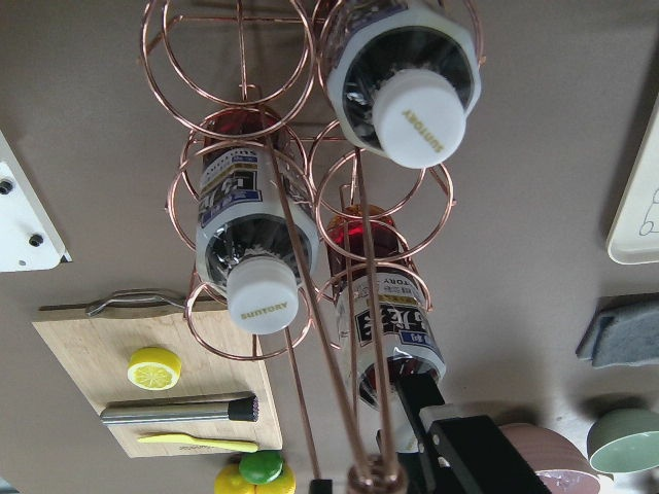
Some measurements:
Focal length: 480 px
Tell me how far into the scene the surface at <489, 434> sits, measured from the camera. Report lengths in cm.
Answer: The distance from the camera to the surface at <489, 434> is 22.4 cm.
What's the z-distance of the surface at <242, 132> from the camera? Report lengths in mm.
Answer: Looking through the camera, the surface at <242, 132> is about 341 mm away.
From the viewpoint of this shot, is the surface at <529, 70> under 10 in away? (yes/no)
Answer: No.
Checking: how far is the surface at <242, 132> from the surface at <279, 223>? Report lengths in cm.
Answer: The surface at <242, 132> and the surface at <279, 223> sit about 11.4 cm from each other.
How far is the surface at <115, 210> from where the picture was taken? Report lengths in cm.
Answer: Seen from the camera, the surface at <115, 210> lies at a depth of 43.9 cm.
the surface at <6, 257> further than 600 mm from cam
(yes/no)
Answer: No.
